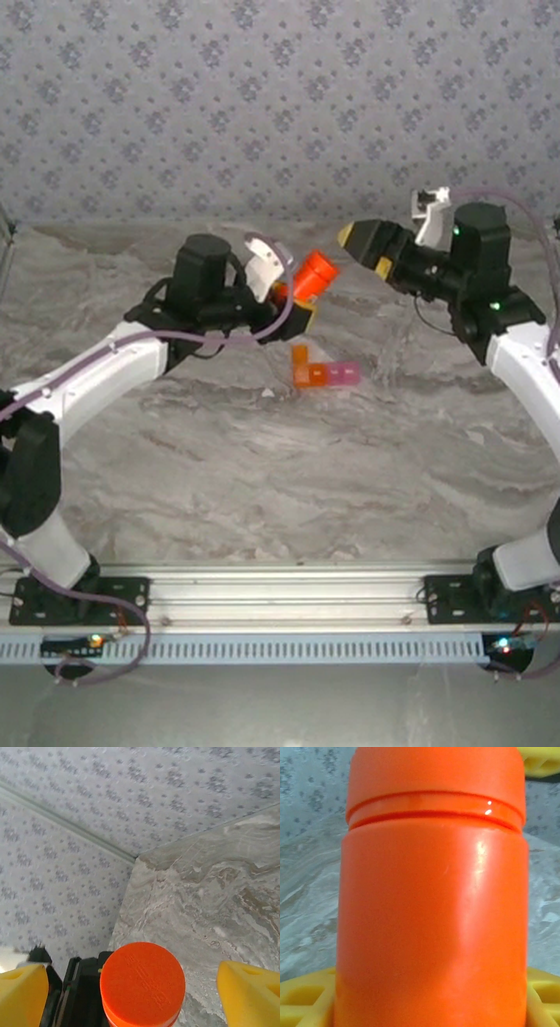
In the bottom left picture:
Q1. From the tips of the fingers, how far is it to the orange cap located at (142, 980)?
A1. roughly 0.6 inches

